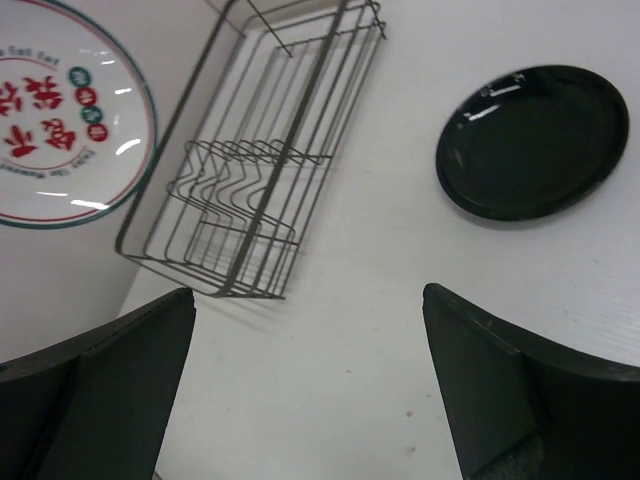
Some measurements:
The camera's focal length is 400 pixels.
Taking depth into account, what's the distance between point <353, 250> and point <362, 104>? 7.7 inches
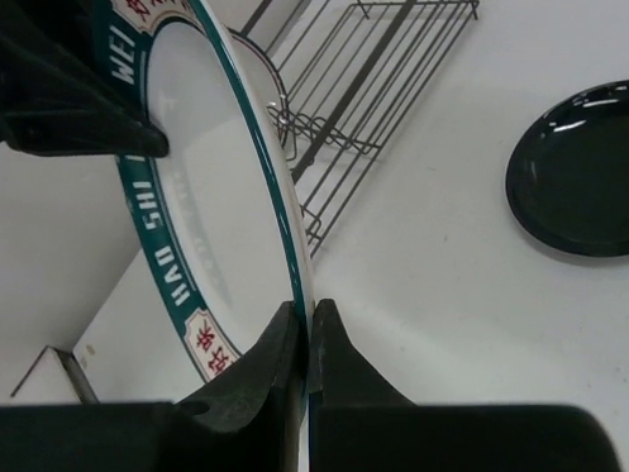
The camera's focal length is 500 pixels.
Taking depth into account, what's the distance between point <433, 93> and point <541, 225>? 8.6 inches
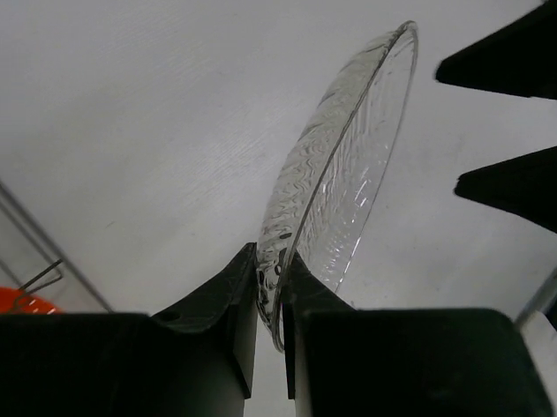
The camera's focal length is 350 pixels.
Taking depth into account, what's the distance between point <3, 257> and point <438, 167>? 19.6 inches
